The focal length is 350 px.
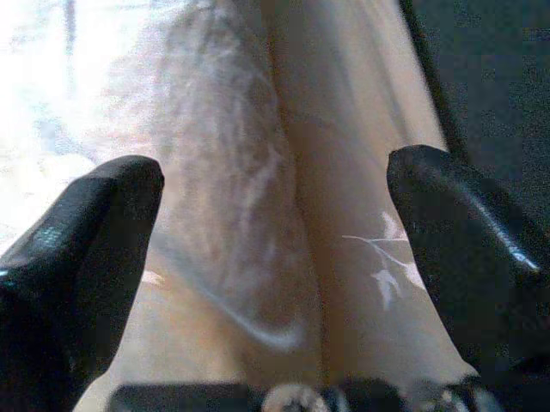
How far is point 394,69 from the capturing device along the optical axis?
34.0 cm

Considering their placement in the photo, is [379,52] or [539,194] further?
[379,52]

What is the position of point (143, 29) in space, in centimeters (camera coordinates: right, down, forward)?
(-6.7, -8.9, 17.4)

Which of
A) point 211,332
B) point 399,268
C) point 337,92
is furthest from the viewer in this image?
point 337,92

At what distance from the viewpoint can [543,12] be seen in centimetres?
19.8

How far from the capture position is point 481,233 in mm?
63

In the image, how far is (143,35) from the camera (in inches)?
6.79

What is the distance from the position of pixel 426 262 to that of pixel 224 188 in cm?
9.0

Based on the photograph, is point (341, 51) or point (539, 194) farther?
point (341, 51)

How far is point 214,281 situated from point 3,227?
0.083 meters

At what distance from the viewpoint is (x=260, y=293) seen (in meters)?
0.135

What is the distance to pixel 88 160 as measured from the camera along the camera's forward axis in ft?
0.458

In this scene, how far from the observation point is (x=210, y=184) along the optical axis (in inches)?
5.72

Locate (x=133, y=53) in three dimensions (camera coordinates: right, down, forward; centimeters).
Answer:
(-6.9, -7.3, 16.7)

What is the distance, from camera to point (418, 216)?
86 mm

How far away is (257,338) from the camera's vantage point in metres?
0.124

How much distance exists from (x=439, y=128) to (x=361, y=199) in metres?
0.105

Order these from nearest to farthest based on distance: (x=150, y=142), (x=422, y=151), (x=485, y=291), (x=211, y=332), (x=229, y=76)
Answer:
(x=485, y=291)
(x=422, y=151)
(x=211, y=332)
(x=150, y=142)
(x=229, y=76)

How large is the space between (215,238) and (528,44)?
222 mm

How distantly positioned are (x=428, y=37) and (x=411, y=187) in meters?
0.289

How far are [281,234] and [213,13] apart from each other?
0.131m

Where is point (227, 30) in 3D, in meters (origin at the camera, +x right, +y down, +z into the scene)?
(-0.027, -0.099, 0.195)

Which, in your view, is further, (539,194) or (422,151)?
(539,194)
